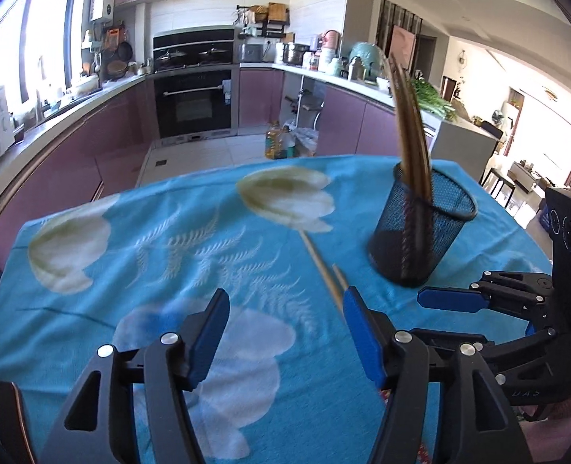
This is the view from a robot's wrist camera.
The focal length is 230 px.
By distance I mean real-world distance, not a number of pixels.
Please compute the straight-line distance between the spot at (260, 281) and the spot at (308, 335). A rough figure will do. 64 mm.
Need depth of the spot at (103, 256) from the camera. A rough figure will do. 193 mm.
What distance separates the spot at (305, 142) from the camera? A rough figure will do. 1619 mm.
